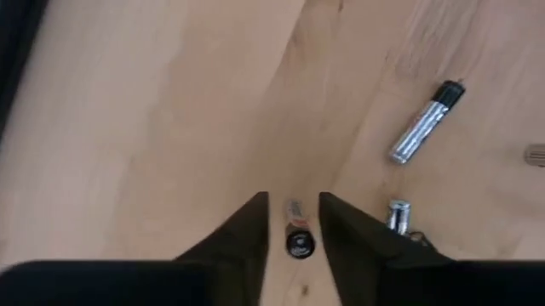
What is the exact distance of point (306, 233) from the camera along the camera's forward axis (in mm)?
89

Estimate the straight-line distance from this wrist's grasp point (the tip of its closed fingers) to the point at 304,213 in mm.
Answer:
23

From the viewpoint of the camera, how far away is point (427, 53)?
124 millimetres

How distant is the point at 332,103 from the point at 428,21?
2.22 inches

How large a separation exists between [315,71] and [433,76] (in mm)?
54

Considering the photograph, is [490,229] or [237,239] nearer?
[237,239]

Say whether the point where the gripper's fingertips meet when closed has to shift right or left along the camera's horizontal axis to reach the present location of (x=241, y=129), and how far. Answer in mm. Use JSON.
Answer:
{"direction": "left", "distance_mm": 26}

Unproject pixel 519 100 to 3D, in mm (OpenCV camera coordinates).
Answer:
(112, -25, 126)

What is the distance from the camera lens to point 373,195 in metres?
0.130

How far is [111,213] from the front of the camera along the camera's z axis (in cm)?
13.2

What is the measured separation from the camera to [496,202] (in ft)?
0.425

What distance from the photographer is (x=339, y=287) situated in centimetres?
8.5

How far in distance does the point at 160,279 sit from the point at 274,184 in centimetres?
9.7

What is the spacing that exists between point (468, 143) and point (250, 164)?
10.2 cm

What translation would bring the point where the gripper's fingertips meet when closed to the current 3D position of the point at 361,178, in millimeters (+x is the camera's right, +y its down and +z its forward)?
(31, -8, 20)

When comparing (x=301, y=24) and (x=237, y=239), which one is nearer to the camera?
(x=237, y=239)

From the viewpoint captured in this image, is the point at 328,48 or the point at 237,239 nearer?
the point at 237,239

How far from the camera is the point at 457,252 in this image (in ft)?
0.432

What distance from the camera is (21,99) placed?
12.8 cm

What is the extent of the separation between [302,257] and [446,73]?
10.5 centimetres

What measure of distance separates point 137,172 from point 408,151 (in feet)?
0.408

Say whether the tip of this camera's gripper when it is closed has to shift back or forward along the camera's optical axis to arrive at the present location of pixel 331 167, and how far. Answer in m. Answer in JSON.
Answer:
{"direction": "forward", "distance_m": 0.020}

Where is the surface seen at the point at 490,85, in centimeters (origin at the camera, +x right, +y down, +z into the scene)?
(9.9, -3.2, 12.5)

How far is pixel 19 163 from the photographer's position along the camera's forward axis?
13.1 cm

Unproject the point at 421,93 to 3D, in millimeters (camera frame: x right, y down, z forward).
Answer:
(67, -29, 126)
